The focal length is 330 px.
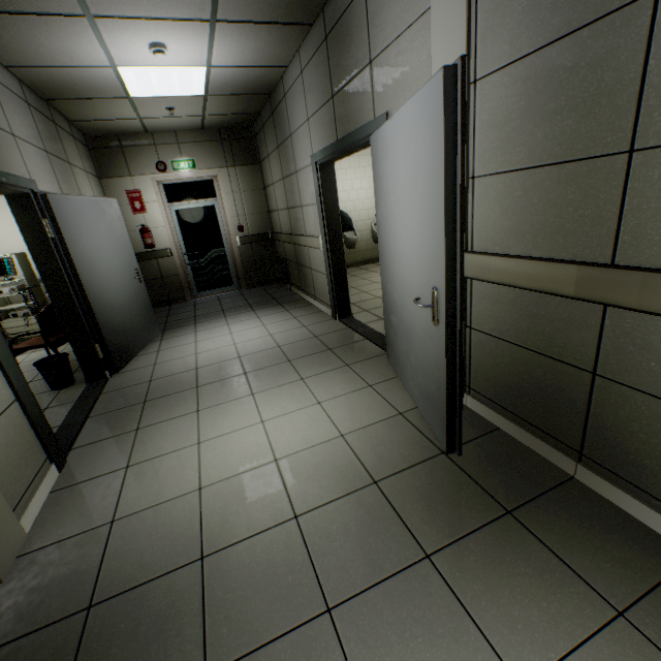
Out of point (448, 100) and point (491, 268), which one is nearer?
point (448, 100)

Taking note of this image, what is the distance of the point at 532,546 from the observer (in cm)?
152

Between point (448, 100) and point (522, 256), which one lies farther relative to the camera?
point (522, 256)

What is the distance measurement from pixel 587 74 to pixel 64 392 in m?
5.02

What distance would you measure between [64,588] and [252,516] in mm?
926

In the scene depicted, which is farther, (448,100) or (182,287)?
(182,287)

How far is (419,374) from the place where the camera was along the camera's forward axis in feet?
7.78

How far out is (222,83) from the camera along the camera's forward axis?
4.45m

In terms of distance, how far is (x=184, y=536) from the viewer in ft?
5.94

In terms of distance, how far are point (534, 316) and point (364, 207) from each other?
7.11m

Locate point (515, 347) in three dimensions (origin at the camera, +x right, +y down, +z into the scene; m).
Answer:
(1.13, 0.10, 2.01)

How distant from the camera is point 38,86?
12.5 ft

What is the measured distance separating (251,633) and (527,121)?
2.61 m

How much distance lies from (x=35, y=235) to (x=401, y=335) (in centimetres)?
370

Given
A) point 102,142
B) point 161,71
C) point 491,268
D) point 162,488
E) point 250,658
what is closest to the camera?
point 250,658

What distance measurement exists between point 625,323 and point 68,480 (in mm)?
3461

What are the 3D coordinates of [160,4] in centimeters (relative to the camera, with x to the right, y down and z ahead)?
(-140, -268, 272)

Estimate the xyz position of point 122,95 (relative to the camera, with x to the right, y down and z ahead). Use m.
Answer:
(-2.77, -3.13, 4.40)

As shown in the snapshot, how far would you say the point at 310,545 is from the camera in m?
1.67

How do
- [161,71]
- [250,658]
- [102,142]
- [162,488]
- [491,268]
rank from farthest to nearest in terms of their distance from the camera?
[102,142] > [161,71] > [162,488] > [491,268] > [250,658]

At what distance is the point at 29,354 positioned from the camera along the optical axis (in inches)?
206

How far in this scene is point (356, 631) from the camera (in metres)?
1.31

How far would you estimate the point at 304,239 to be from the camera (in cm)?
529
